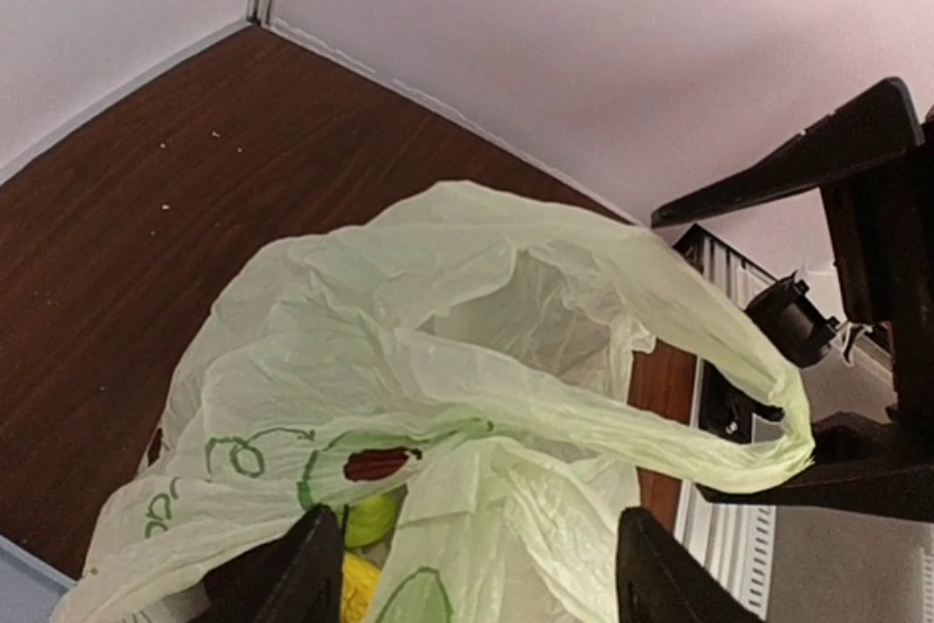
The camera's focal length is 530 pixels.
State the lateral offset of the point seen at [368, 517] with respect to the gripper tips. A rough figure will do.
Left by 66 millimeters.
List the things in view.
Plastic bag, green and yellow items, black gripper parts, dark wood-look surface, pale walls, metal rail
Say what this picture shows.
A pale, translucent plastic bag with green printing and a few colourful items inside sits on a dark wood-look surface, with one of its handles stretched towards a black mechanical part.
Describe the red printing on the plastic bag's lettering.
The lettering on the bag is green, not red.
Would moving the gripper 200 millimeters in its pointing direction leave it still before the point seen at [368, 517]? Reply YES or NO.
NO.
